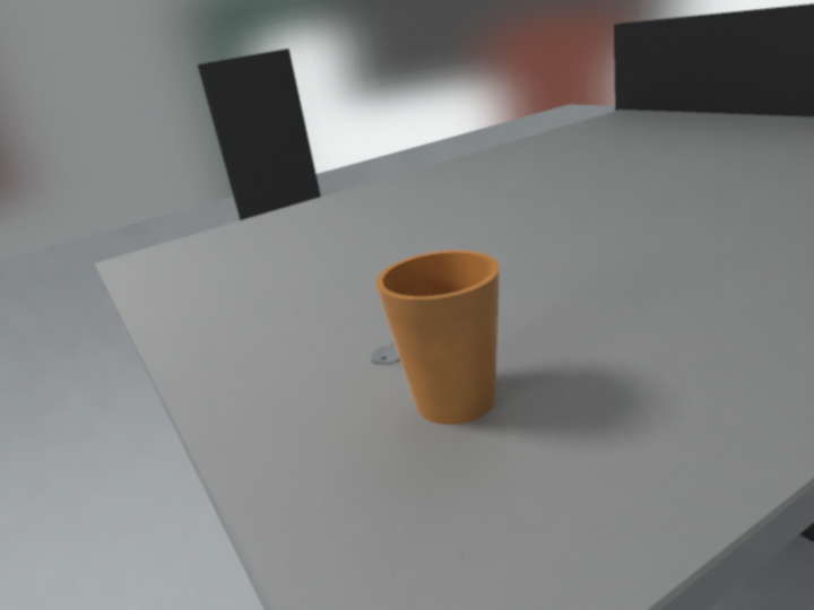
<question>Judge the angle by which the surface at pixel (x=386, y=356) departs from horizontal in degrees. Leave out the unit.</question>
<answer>2</answer>
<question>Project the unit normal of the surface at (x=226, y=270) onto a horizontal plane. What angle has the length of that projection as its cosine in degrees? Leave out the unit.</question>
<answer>90</answer>
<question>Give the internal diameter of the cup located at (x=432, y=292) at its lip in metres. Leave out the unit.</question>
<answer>0.065</answer>
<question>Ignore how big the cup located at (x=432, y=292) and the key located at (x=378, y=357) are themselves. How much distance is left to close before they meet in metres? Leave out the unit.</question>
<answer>0.045</answer>
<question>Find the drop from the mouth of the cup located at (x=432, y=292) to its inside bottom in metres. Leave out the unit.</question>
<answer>0.085</answer>
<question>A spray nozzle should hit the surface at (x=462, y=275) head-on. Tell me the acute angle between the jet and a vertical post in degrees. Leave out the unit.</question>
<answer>84</answer>
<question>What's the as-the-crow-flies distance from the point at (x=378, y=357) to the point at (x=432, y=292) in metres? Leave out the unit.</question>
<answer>0.088</answer>
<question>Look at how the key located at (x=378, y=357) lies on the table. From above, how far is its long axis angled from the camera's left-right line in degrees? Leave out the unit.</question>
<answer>70</answer>
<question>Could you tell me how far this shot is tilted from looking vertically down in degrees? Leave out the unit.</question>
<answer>66</answer>
